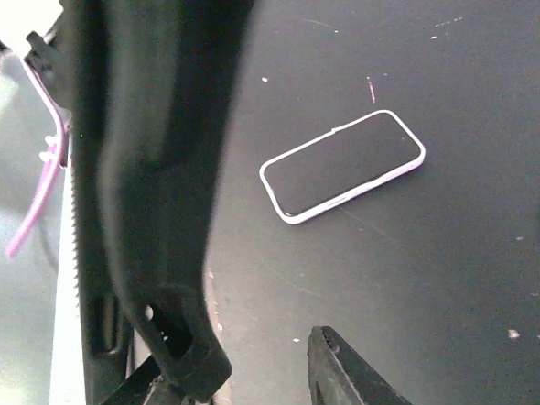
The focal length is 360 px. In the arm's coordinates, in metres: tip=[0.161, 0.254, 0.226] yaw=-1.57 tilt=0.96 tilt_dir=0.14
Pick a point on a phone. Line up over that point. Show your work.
Phone: pixel (363, 153)
Going straight down, the gripper lands at: (306, 392)
Offset right in the image ≈ 0.073 m
Offset up in the image ≈ 0.212 m
Image right, in the arm's axes = (cos(yaw), sin(yaw)) = (cos(-1.57), sin(-1.57)) = (0.001, -1.000)
Image up, in the arm's axes = (-sin(yaw), cos(yaw)) = (1.000, 0.001)
Move = offset right × image right + offset up × image up = 0.073 × (0.001, -1.000) + 0.212 × (1.000, 0.001) = (0.212, -0.073) m
Goal = tip + move = (0.161, 0.254) + (0.212, -0.073) = (0.373, 0.181) m
Distance to move = √(0.212² + (-0.073)²) = 0.224 m
Already lined up (within 0.02 m)? 0.224 ≥ 0.02, so no
